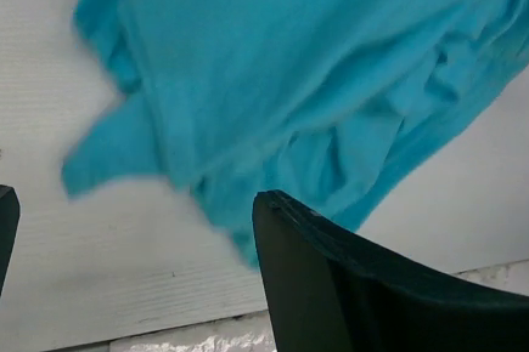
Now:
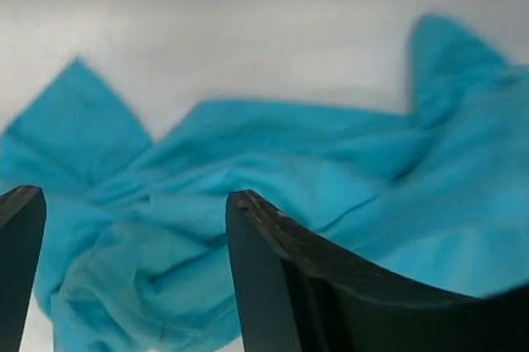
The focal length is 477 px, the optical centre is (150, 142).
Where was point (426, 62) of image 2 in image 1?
out of view
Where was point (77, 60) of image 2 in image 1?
out of view
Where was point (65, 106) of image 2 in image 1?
out of view
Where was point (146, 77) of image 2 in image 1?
out of view
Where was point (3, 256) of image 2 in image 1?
on the gripper
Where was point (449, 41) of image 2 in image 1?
out of view
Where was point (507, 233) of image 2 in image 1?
out of view
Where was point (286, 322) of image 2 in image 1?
on the gripper
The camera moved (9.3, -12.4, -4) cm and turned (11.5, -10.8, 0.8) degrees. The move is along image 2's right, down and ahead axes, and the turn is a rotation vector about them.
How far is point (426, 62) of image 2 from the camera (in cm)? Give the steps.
Match in image 1: out of view, so can't triangulate
Depth by eye ~ 32.1 cm
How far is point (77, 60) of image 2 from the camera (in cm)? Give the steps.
Match in image 1: out of view, so can't triangulate
Depth by eye ~ 31.6 cm
